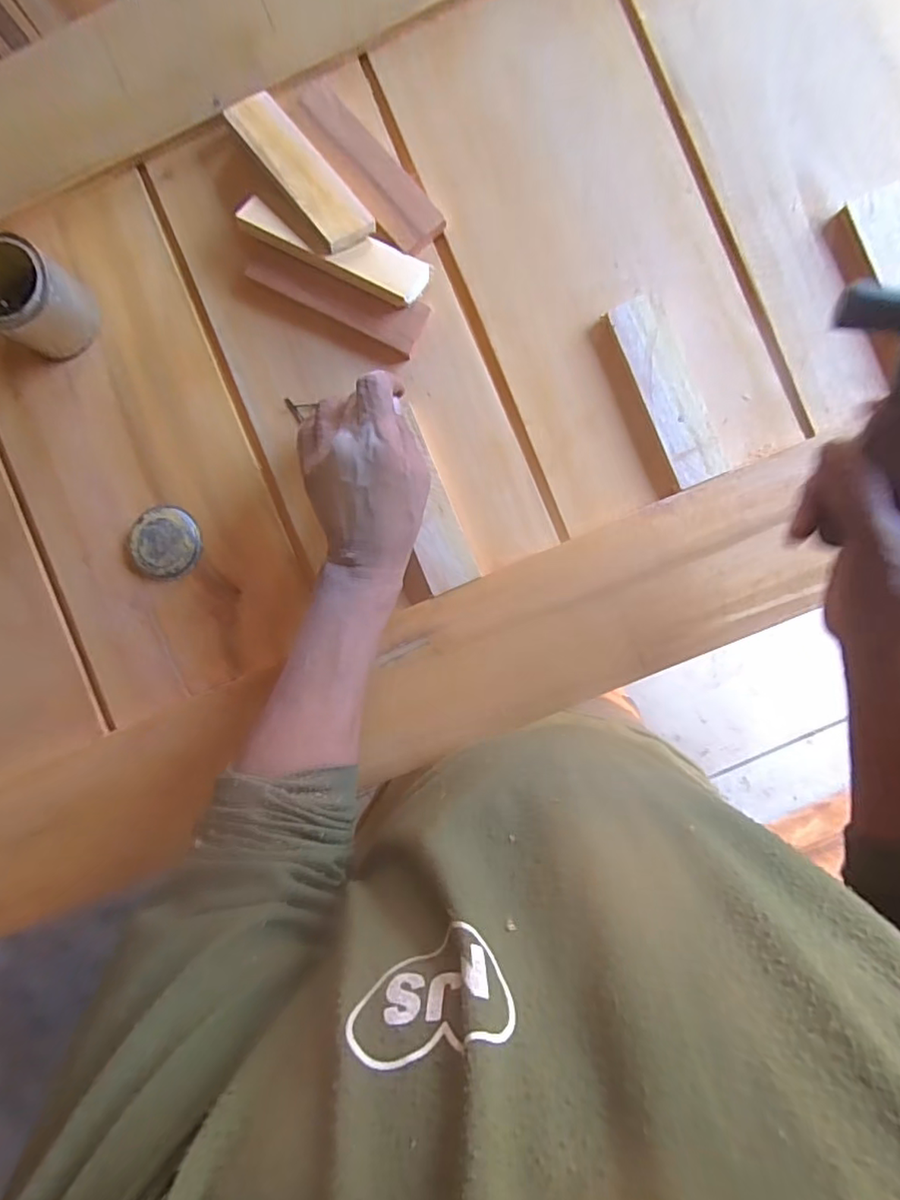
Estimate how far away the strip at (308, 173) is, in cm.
43.8
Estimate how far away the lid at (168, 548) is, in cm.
47.8
